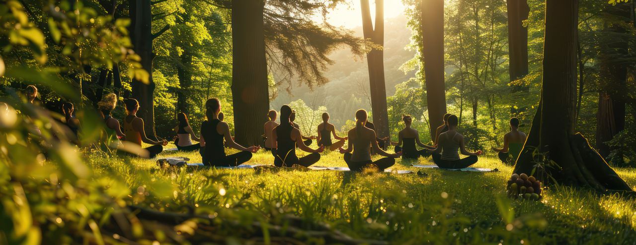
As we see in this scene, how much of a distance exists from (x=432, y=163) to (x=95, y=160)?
9815mm

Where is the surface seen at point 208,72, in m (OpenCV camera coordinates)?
(-10.36, -4.72, 40.25)

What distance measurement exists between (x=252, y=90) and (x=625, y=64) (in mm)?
13674

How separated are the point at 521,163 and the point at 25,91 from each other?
9209 mm

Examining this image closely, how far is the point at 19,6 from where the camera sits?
188cm

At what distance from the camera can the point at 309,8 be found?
823 inches

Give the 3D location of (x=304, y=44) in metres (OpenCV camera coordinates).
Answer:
(-0.72, -4.10, 22.30)

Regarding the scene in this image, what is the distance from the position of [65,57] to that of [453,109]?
52.6 m

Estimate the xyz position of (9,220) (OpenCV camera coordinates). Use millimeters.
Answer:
(-1149, 363, 1583)

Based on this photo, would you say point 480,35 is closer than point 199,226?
No

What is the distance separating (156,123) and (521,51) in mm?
24576

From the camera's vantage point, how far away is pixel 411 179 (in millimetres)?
7984

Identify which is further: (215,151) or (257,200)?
(215,151)

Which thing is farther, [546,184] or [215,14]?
[215,14]

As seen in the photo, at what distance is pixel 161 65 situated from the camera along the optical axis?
98.8 feet

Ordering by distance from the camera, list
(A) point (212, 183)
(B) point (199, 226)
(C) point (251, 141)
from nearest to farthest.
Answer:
(B) point (199, 226) → (A) point (212, 183) → (C) point (251, 141)

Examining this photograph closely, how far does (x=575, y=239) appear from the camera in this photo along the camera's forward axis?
398cm

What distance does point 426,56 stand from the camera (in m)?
18.7

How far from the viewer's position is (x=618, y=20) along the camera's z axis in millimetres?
15555

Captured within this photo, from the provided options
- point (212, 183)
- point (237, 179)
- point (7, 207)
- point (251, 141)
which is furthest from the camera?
point (251, 141)

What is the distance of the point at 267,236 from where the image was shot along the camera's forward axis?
1910 millimetres

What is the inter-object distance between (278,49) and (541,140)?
16.3m

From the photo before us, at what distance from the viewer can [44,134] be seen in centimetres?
168
